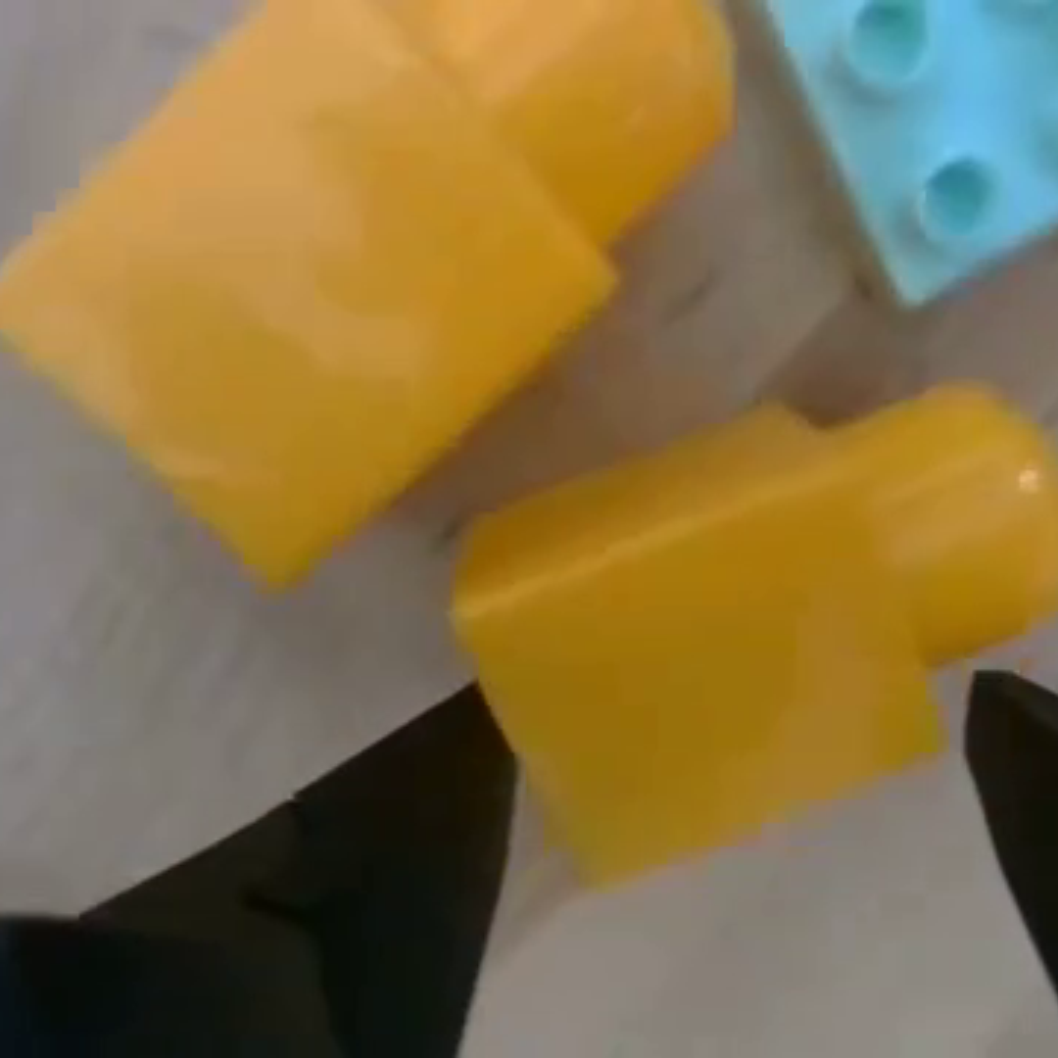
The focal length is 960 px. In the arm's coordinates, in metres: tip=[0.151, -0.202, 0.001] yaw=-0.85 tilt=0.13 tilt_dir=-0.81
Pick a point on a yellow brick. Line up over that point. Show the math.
Yellow brick: at (747, 618)
Going straight down, the gripper lands at: (739, 704)
Offset right in the image ≈ -0.004 m
Offset up in the image ≈ 0.020 m
Image right, in the arm's axes = (cos(yaw), sin(yaw)) = (cos(-0.85), sin(-0.85)) = (0.660, -0.751)
Image up, in the arm's axes = (-sin(yaw), cos(yaw)) = (0.751, 0.660)
Move = offset right * image right + offset up * image up = -0.004 * (0.660, -0.751) + 0.020 * (0.751, 0.660) = (0.012, 0.016) m
Target = tip + move = (0.151, -0.202) + (0.012, 0.016) = (0.163, -0.186) m
Length of the move = sqrt(0.012^2 + 0.016^2) = 0.02000 m
Lined up already (within 0.02 m)? 0.02000 >= 0.02, so no
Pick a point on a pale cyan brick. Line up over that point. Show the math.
Pale cyan brick: at (968, 119)
Going straight down, the gripper lands at: (739, 704)
Offset right in the image ≈ 0.025 m
Offset up in the image ≈ 0.063 m
Image right, in the arm's axes = (cos(yaw), sin(yaw)) = (cos(-0.85), sin(-0.85)) = (0.660, -0.751)
Image up, in the arm's axes = (-sin(yaw), cos(yaw)) = (0.751, 0.660)
Move = offset right * image right + offset up * image up = 0.025 * (0.660, -0.751) + 0.063 * (0.751, 0.660) = (0.064, 0.023) m
Target = tip + move = (0.151, -0.202) + (0.064, 0.023) = (0.215, -0.179) m
Length of the move = sqrt(0.064^2 + 0.023^2) = 0.068 m
Lined up already (within 0.02 m)? 0.068 >= 0.02, so no
